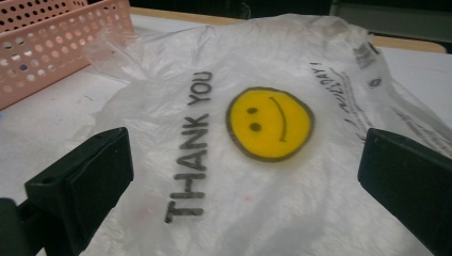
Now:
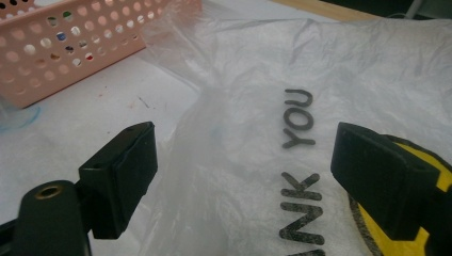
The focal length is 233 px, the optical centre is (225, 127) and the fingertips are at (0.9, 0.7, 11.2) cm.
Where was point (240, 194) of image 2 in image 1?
[154, 132]
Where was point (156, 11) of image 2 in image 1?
[94, 35]
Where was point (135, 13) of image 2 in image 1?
[77, 37]
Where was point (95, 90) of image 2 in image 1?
[48, 96]
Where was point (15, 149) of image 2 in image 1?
out of view
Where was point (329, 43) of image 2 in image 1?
[221, 39]
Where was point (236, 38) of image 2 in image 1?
[156, 46]
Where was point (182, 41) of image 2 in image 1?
[117, 53]
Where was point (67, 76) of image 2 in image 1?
[23, 88]
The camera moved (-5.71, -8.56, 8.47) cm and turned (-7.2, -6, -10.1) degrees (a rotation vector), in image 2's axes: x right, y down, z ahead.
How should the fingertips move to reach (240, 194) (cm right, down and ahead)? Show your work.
In image 1: (154, 132)
Lens distortion: small
Without the rotation = (154, 132) rotated by (7.2, 6, 10.1) degrees = (182, 93)
Disparity in y = 93 − 194 = -101 px
Pixels from centre = 93 − 127 = -34 px
Depth = (focal length × move down − pixels from centre × move ahead) / disparity = (233 × (-8.56) − (-34) × 8.47) / (-101) = (-1994.48 − (-287.98)) / (-101) = -1706.5 / (-101) = 16.9 cm
Right of the camera = (x − centre x) × depth / focal length = (240 − 225) × 16.9 / 233 = 1.1 cm
Down from the camera = (y − centre y) × depth / focal length = (194 − 127) × 16.9 / 233 = 4.9 cm
Offset = (right, down, depth) − fingertips = (1.1, 4.9, 16.9) − (0.9, 0.7, 11.2) = (0.2, 4.2, 5.7) cm
Between the fingers? no
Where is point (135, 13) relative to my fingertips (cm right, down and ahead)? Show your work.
In image 1: (77, 37)
Lens distortion: small
Without the rotation = (77, 37) rotated by (7.2, 6, 10.1) degrees = (121, -15)
Disparity in y = -15 − 13 = -28 px
Pixels from centre = -15 − 127 = -142 px
Depth = (focal length × move down − pixels from centre × move ahead) / disparity = (233 × (-8.56) − (-142) × 8.47) / (-28) = (-1994.48 − (-1202.74)) / (-28) = -791.74 / (-28) = 28.3 cm
Right of the camera ≈ -11.0 cm
Down from the camera ≈ -14.0 cm
Offset = (right, down, depth) − fingertips = (-11.0, -14.0, 28.3) − (0.9, 0.7, 11.2) = (-11.9, -14.7, 17.1) cm
Between the fingers? no
